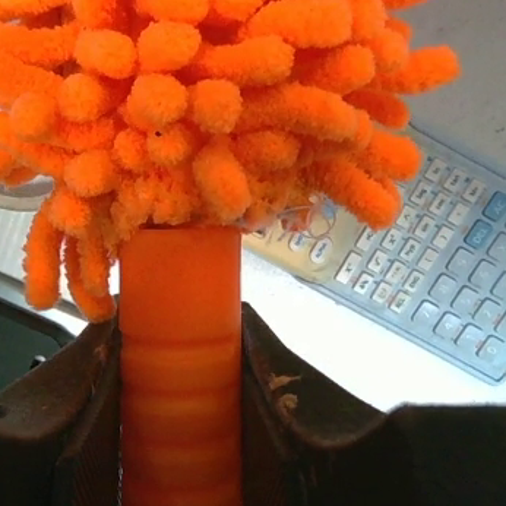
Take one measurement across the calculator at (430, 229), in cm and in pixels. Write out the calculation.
True size ~ 7.6 cm
Edge pixels: (379, 321), (471, 158)
Apparent size = sqrt((471 - 379)**2 + (321 - 158)**2) = 187 px
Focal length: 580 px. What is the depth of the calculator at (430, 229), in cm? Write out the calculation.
Depth = focal length * true size / apparent size = 580 * 7.6 / 187 = 23.6 cm
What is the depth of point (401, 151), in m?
0.109
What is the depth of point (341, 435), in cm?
7.1
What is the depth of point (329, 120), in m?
0.095
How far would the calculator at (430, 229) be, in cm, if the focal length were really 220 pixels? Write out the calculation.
Depth = focal length * true size / apparent size = 220 * 7.6 / 187 = 8.9 cm
